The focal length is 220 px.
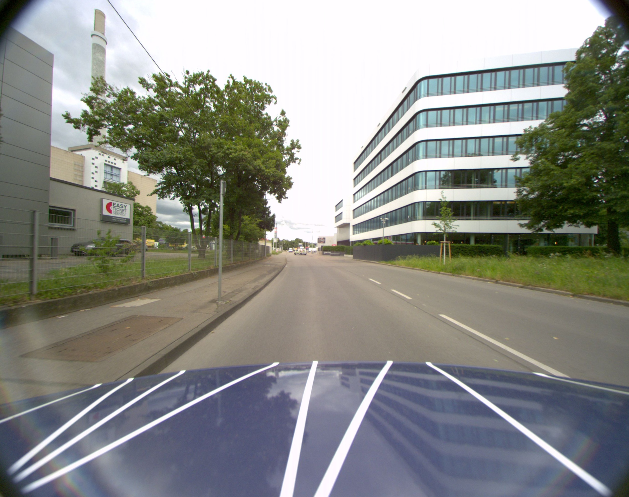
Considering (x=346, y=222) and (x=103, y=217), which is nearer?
(x=103, y=217)

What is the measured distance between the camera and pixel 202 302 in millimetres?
6216

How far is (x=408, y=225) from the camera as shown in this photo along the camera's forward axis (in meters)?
27.3

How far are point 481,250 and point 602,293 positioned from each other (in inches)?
707

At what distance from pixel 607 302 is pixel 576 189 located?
35.0ft

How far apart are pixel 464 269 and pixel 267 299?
10405 mm

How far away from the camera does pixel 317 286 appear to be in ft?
31.6

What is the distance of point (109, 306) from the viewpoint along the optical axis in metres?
5.13

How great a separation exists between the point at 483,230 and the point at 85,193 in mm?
37540

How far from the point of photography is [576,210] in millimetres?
13039

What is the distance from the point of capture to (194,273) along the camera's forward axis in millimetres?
9442

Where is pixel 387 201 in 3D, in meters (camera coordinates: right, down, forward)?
(10.90, -7.51, 33.56)

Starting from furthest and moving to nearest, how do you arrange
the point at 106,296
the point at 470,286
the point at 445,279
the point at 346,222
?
1. the point at 346,222
2. the point at 445,279
3. the point at 470,286
4. the point at 106,296

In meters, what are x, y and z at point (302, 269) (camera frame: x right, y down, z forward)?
(-1.06, 1.50, 17.61)

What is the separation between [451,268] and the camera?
43.7 ft

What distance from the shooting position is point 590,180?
12701 mm

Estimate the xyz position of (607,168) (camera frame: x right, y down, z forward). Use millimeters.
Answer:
(16199, -4570, 12248)

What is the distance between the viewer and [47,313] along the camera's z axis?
393 cm

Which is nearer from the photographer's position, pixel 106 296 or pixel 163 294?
pixel 106 296

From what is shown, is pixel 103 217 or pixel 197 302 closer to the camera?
pixel 197 302

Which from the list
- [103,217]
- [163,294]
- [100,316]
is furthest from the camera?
[103,217]

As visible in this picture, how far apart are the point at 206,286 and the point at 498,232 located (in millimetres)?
28904

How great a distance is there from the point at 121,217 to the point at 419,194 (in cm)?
3062
